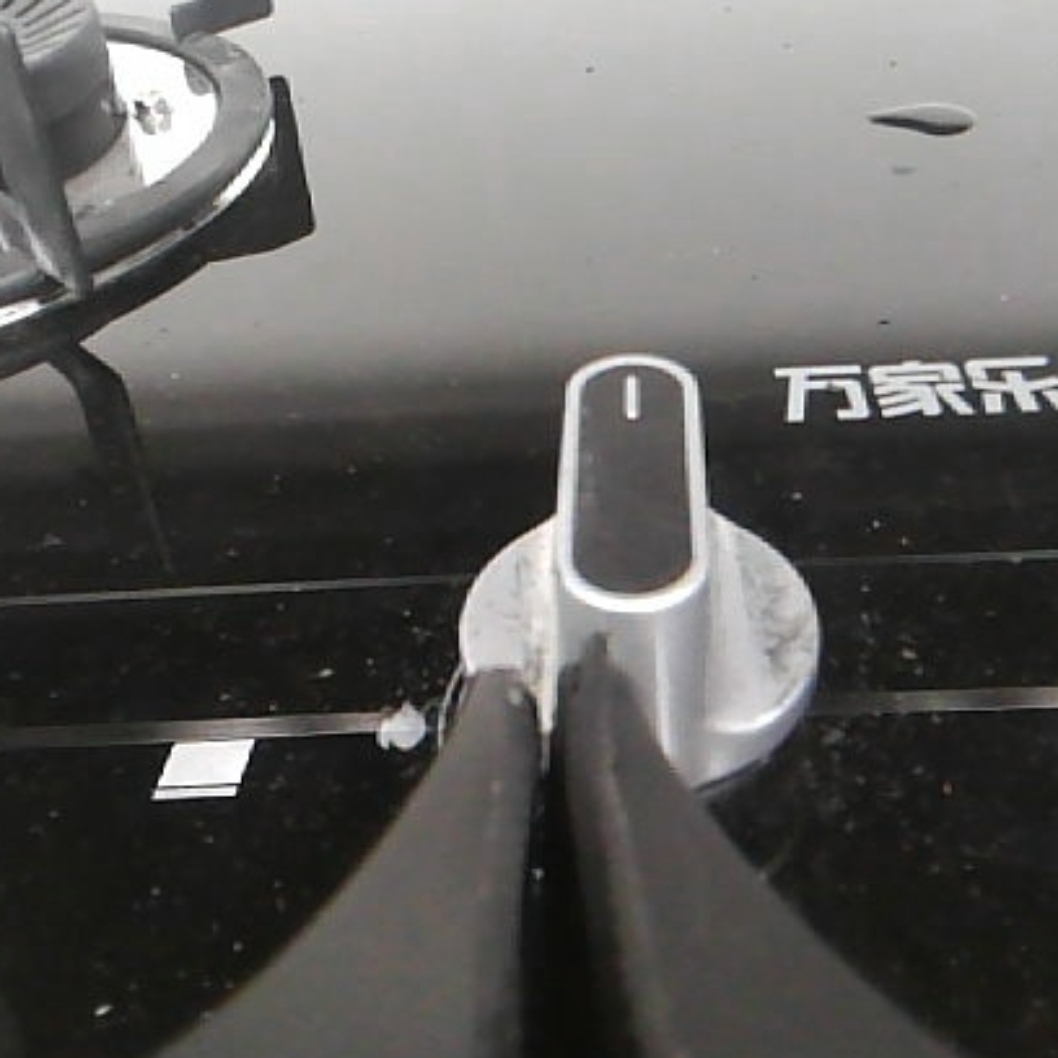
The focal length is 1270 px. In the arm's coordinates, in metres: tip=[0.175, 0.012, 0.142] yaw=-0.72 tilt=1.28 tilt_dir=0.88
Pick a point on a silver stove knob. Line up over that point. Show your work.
Silver stove knob: pixel (636, 540)
Spot straight below the gripper: (558, 963)
Gap right in the image ≈ 0.010 m
Gap up in the image ≈ 0.021 m
Image right, in the arm's axes = (cos(yaw), sin(yaw)) = (cos(-0.72), sin(-0.72)) = (0.752, -0.659)
Image up, in the arm's axes = (-sin(yaw), cos(yaw)) = (0.659, 0.752)
Move = gap right × image right + gap up × image up = 0.010 × (0.752, -0.659) + 0.021 × (0.659, 0.752) = (0.021, 0.009) m
Target = tip + move = (0.175, 0.012) + (0.021, 0.009) = (0.196, 0.021) m
Length of the move = √(0.021² + 0.009²) = 0.023 m
Lined up before the move (within 0.02 m)? 0.023 ≥ 0.02, so no
